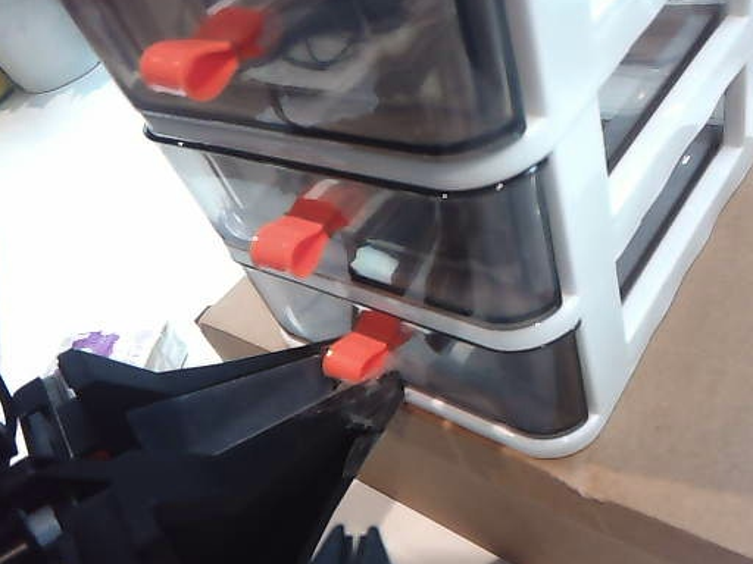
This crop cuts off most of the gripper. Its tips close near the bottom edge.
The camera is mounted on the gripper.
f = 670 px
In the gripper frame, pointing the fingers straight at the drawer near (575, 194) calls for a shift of 1.6 inches right and 0.9 inches up.
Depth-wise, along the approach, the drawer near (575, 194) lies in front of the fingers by 3.0 inches.
